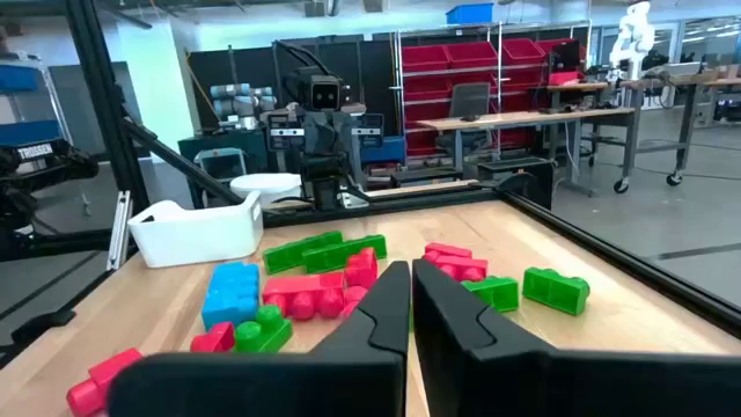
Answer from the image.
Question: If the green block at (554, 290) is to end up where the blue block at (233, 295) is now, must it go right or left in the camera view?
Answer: left

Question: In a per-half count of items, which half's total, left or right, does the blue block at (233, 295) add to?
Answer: left

